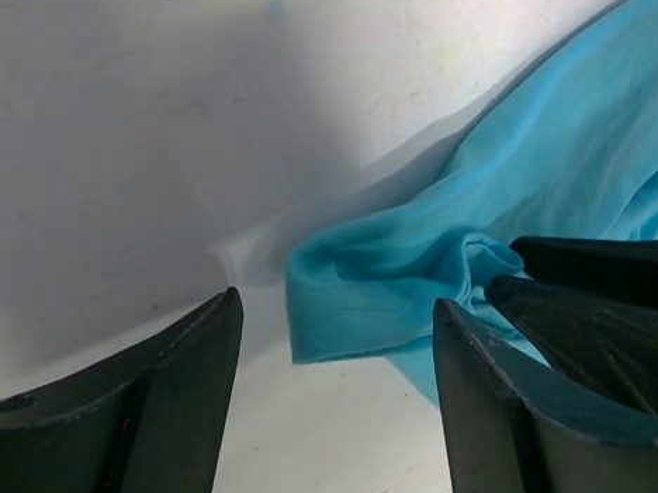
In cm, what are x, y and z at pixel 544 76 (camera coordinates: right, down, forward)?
(7.2, -5.7, 18.0)

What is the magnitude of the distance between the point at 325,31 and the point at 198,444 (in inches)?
3.84

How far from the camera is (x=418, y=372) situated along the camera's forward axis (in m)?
0.241

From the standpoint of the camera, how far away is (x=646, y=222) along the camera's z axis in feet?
0.991

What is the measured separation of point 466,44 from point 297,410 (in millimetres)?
143

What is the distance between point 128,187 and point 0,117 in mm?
29

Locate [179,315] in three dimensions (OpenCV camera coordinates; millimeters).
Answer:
(-41, 19, 153)

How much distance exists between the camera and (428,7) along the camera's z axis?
14.5 centimetres

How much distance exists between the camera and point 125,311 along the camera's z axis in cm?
14.3

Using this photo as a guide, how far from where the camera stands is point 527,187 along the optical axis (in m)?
0.213

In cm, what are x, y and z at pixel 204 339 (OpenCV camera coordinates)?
(-2.6, 1.9, 11.6)

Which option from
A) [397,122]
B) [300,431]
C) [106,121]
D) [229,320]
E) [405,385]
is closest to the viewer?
[106,121]

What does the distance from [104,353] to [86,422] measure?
82mm

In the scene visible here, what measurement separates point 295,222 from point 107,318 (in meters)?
0.056

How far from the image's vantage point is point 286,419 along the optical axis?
21.0 centimetres

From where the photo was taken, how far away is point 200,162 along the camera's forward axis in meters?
0.132

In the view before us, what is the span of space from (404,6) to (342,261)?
0.238 ft

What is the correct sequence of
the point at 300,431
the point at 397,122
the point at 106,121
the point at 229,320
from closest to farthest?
1. the point at 106,121
2. the point at 229,320
3. the point at 397,122
4. the point at 300,431

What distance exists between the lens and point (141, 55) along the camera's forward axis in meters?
0.111

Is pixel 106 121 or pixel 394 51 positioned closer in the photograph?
pixel 106 121

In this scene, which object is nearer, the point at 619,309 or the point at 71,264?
the point at 71,264

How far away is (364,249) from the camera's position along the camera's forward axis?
167 mm

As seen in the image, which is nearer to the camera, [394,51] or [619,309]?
[394,51]
